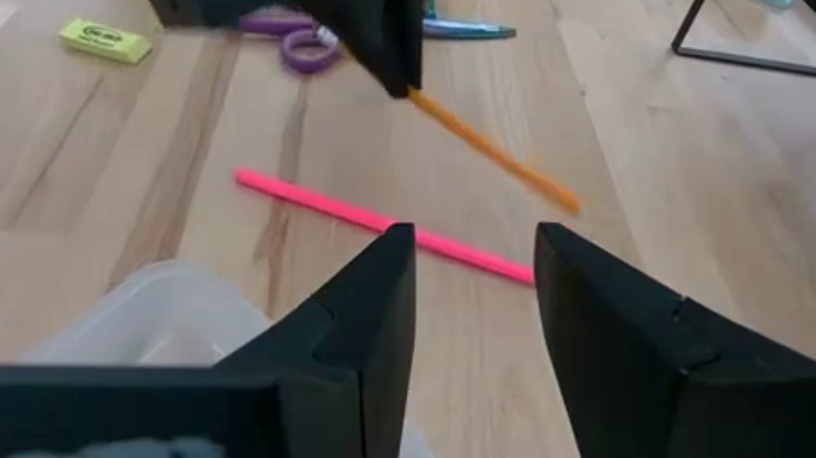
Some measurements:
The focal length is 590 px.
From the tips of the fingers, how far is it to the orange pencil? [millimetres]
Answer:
242 mm
